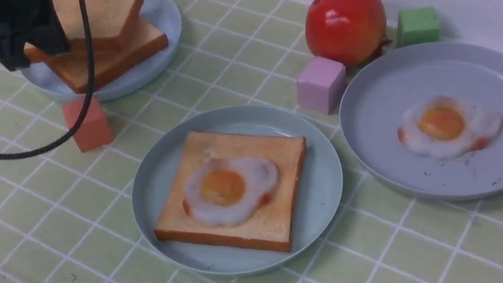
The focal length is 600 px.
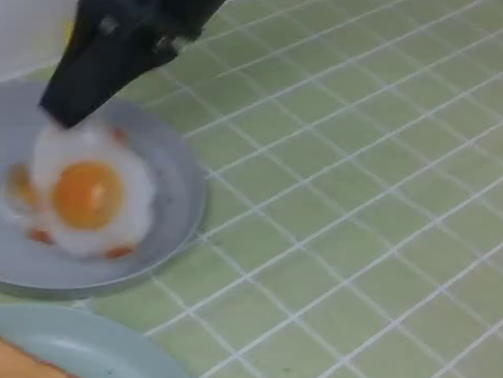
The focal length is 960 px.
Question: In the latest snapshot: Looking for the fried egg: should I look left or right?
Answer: left

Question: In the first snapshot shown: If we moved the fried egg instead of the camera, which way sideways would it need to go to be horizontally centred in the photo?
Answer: left

